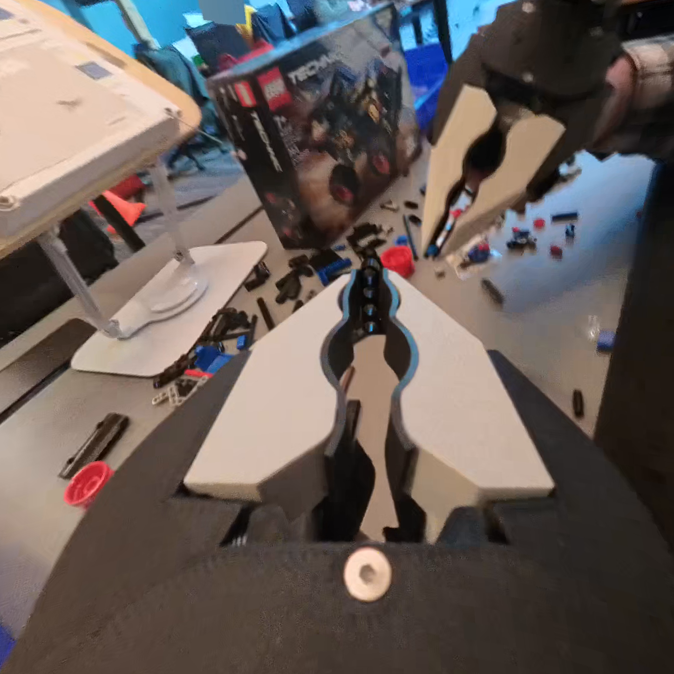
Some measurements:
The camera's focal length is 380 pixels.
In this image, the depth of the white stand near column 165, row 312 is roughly 17.9 in.
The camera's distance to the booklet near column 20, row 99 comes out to 13.5 in.
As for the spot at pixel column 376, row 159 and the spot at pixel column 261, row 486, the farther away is the spot at pixel column 376, row 159.
